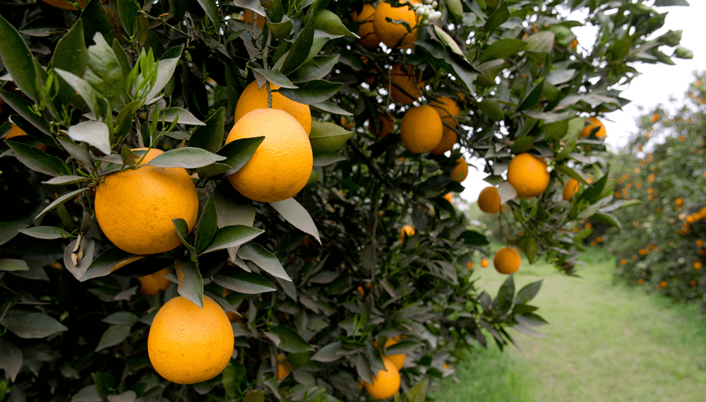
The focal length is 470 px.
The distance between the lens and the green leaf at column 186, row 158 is 0.345 m.
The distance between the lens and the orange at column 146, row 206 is 0.355 m.
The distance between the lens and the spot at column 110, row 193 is 0.357 m.
